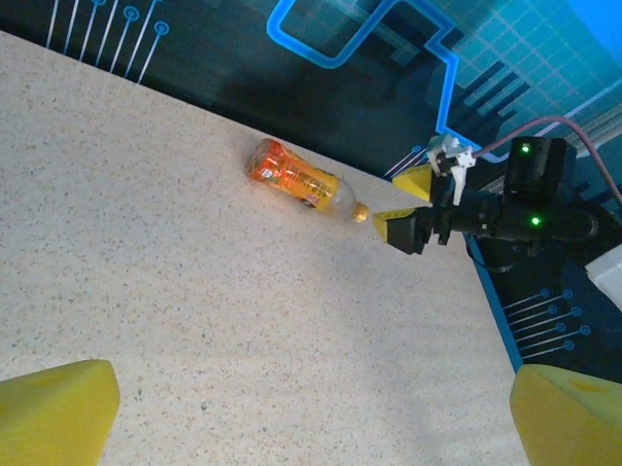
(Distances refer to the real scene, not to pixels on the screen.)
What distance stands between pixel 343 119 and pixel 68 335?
522 millimetres

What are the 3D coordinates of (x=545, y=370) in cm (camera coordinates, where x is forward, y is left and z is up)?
(8.3, -4.9, -2.9)

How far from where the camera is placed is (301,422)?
44.9 cm

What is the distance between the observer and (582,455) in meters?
0.07

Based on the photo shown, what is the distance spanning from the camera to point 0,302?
1.092 feet

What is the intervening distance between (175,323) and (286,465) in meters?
0.19

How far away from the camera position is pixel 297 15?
0.52 metres

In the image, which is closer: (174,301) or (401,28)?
(174,301)

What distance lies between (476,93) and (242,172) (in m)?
0.42

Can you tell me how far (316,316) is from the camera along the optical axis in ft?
1.77

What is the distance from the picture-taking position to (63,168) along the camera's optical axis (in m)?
0.42

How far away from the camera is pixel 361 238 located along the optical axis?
2.258 feet

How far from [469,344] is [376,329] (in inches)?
9.40

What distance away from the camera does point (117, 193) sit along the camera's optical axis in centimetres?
44.9

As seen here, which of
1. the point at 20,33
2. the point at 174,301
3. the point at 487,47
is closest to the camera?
the point at 174,301

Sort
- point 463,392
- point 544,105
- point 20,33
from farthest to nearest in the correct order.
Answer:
point 544,105 → point 463,392 → point 20,33

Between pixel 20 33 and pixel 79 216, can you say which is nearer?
pixel 79 216

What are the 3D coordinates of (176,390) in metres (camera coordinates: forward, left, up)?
(0.385, 0.130, -0.153)

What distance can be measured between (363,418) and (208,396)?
20.9 centimetres

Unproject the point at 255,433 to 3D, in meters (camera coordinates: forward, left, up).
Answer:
(0.412, 0.057, -0.208)

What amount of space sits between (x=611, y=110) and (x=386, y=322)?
23.90 inches

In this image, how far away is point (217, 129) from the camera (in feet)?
1.98
